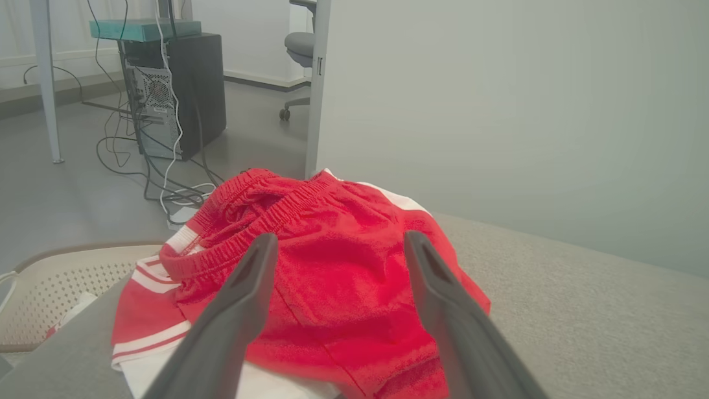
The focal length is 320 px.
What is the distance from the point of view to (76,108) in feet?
6.042

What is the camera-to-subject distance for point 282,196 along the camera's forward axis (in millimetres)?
223

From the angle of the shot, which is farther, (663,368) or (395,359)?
(663,368)

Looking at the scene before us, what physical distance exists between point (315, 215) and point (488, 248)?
24.0 cm

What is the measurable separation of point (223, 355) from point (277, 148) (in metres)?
1.669

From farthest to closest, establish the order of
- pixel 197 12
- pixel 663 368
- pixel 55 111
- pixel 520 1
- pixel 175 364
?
pixel 197 12
pixel 55 111
pixel 520 1
pixel 663 368
pixel 175 364

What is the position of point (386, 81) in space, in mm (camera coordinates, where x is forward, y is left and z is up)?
(664, -65, 240)

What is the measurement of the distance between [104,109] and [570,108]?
2.311 m

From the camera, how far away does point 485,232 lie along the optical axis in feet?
1.334

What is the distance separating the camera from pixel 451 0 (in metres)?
0.574

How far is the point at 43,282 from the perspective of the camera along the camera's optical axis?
557 millimetres

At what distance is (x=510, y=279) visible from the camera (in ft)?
1.025

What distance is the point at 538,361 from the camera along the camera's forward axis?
0.748ft

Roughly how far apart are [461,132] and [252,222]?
21.58 inches

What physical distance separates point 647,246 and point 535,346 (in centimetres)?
62.1

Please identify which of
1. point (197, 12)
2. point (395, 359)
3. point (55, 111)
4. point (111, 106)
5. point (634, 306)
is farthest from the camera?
point (197, 12)

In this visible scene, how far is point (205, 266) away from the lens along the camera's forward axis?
0.208 meters

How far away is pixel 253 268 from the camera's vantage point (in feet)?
0.276

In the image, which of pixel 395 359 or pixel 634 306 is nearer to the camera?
pixel 395 359

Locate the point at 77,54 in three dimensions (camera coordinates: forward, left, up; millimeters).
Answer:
(1963, 1773, 932)

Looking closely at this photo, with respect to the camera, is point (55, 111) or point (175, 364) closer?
point (175, 364)

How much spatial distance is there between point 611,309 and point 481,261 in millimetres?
121

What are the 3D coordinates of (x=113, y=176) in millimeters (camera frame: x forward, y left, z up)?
(1202, 942, 90)
